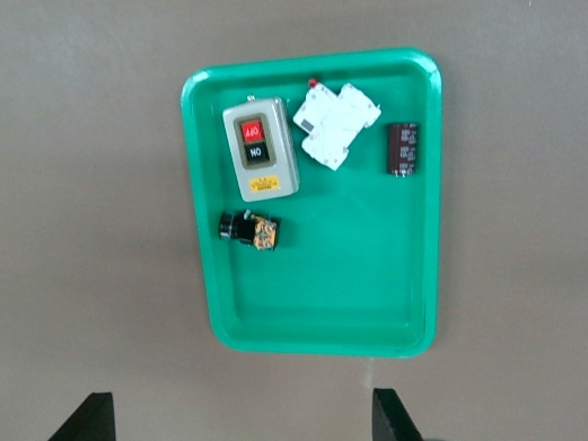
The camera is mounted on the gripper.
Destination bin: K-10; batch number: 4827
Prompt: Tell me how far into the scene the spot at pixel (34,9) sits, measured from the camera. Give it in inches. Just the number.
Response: 19.1

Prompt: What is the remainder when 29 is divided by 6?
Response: The remainder is 5.

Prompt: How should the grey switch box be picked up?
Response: Grip its sides, avoiding the buttons.

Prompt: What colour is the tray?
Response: Green.

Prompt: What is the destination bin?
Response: K-10.

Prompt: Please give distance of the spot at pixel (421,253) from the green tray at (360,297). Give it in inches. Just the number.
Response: 3.7

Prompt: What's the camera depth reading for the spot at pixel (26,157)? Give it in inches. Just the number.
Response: 21.3

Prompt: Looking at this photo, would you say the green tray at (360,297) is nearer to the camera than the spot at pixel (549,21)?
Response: nope

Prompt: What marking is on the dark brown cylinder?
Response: It has small, pale printed text in rows.

